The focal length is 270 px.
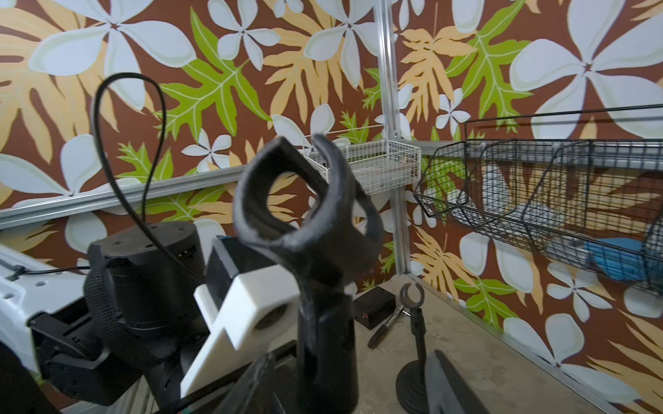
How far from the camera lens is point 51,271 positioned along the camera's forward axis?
26.9 cm

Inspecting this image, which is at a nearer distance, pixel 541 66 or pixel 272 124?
pixel 541 66

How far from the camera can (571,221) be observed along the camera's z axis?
43.0 cm

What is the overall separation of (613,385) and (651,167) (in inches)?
14.09

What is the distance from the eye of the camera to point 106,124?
56.6 centimetres

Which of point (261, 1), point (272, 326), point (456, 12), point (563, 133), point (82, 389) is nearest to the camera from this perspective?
point (272, 326)

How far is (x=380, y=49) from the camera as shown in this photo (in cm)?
75.8

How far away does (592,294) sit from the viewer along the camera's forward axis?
0.427 meters

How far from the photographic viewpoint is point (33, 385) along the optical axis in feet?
1.153

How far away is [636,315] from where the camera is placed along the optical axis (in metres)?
0.378

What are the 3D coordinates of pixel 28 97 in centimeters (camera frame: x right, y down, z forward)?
(-53.0, -17.9, 51.6)

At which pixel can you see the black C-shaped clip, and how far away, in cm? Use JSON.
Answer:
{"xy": [323, 239], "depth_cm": 6.9}

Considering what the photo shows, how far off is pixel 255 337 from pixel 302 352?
0.137ft

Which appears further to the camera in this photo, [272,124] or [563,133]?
[272,124]

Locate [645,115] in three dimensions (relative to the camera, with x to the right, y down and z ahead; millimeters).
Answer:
(401, -110, 325)

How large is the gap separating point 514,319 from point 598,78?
0.459m

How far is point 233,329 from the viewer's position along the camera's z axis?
12.6 centimetres

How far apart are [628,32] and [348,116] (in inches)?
21.65
